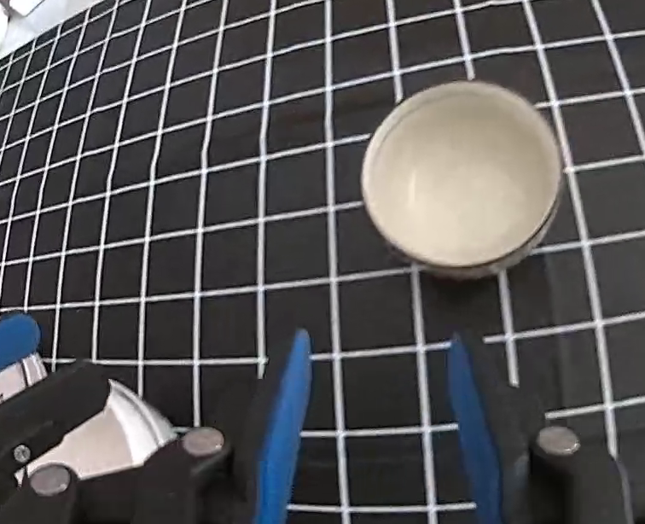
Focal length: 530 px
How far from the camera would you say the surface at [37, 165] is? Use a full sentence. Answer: The distance between the lens and the surface at [37, 165] is 48.6 cm.
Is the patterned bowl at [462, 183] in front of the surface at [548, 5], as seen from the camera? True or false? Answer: true
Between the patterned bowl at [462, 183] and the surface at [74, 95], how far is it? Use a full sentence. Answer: The distance of the surface at [74, 95] from the patterned bowl at [462, 183] is about 43.3 cm.
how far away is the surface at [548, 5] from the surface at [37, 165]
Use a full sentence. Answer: The segment joining the surface at [37, 165] and the surface at [548, 5] has a length of 50.2 cm.
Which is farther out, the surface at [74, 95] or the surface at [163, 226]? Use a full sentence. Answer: From the camera's viewpoint, the farther of the surface at [74, 95] and the surface at [163, 226] is the surface at [74, 95].
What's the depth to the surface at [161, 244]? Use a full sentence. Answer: The camera is separated from the surface at [161, 244] by 39.1 cm.
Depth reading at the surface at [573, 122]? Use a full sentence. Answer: From where the picture was taken, the surface at [573, 122] is about 29.5 cm away.
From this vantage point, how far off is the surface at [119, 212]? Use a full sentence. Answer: In camera coordinates, the surface at [119, 212] has a depth of 41.8 cm.
